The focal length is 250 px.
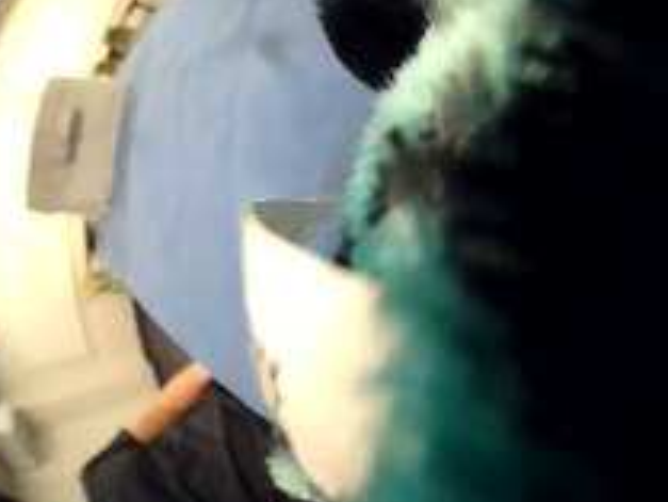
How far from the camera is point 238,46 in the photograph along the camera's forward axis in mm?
105

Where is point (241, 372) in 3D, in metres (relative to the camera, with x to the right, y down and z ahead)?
(-0.051, 0.072, 0.132)

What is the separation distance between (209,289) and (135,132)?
231 mm

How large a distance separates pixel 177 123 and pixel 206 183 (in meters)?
0.073

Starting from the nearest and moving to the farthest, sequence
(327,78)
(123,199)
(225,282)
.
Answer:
(327,78) < (225,282) < (123,199)

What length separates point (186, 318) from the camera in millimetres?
161

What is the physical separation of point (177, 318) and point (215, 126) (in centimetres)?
14.7

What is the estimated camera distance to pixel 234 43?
0.106 m

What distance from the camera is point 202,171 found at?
0.131 meters

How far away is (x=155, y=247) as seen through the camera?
186 millimetres

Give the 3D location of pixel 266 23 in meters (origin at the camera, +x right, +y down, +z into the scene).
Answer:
(-0.034, -0.118, 0.092)

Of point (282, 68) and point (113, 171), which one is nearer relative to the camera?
point (282, 68)

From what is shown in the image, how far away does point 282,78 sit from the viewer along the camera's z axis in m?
0.092

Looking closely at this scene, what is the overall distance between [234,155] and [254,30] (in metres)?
0.074

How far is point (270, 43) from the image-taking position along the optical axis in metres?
0.093

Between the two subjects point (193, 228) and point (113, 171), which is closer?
point (193, 228)

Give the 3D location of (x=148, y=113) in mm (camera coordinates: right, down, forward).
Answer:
(-191, -135, 185)

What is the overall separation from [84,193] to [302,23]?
1.349 ft

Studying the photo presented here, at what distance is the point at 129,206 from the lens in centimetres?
22.9

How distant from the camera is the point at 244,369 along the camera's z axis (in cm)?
13.0

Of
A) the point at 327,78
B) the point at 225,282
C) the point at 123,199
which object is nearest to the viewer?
the point at 327,78

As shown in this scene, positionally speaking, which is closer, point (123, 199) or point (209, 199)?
point (209, 199)

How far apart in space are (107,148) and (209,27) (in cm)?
31.4
